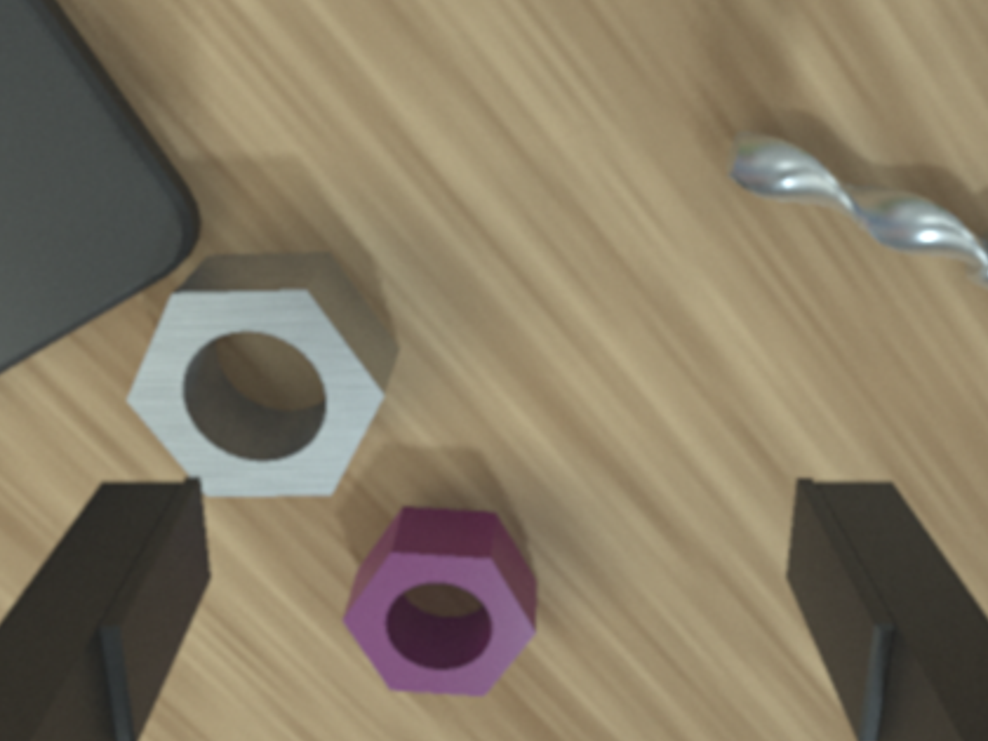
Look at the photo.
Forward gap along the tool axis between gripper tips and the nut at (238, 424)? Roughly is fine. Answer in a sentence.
To be level with the nut at (238, 424), the gripper must still advance 2 inches.
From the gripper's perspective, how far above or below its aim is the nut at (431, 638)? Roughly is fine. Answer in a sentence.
The vertical component of the nut at (431, 638)'s offset from the gripper axis, in the wrist image, is 2 inches down.
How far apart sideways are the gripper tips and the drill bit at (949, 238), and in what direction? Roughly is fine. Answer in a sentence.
Seen from the wrist camera, the drill bit at (949, 238) is offset from the fingertips by 3 inches right.
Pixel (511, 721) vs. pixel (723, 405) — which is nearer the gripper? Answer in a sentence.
Relative to the fingertips, the closer of pixel (511, 721) and pixel (723, 405) is pixel (723, 405).
